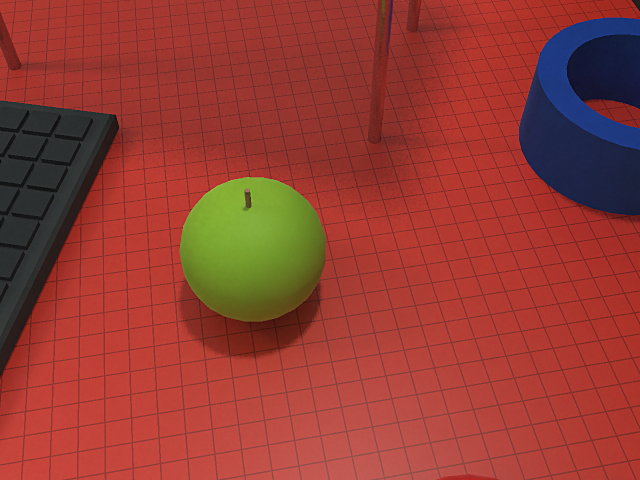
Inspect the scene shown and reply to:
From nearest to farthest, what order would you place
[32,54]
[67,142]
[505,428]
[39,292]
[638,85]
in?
1. [505,428]
2. [39,292]
3. [67,142]
4. [638,85]
5. [32,54]

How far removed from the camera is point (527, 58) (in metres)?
0.483

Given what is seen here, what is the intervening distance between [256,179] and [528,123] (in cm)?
16.8

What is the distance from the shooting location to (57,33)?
497mm

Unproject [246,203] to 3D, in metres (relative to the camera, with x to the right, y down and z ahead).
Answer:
(-0.031, -0.016, 0.323)

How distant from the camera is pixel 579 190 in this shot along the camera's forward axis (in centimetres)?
40.2

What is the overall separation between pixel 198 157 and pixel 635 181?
0.770 ft

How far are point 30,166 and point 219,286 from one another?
5.83 inches

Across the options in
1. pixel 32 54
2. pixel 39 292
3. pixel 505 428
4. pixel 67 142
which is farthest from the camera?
pixel 32 54

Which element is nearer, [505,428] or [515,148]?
[505,428]

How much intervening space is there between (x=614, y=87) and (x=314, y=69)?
0.182 metres

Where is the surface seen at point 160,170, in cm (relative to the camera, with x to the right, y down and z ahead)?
(-8.9, -3.9, 42.3)

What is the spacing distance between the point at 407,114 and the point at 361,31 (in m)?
0.083

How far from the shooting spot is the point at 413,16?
0.489 metres

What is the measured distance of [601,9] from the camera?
51.4 centimetres

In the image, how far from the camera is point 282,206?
32.8 cm

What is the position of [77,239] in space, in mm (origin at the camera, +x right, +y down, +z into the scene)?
(-126, 0, 393)

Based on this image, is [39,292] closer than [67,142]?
Yes

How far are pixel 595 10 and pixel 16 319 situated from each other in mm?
415

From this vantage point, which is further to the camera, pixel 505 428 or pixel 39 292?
pixel 39 292

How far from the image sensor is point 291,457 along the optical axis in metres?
0.322

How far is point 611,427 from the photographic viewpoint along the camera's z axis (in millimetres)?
330

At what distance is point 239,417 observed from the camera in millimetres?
333
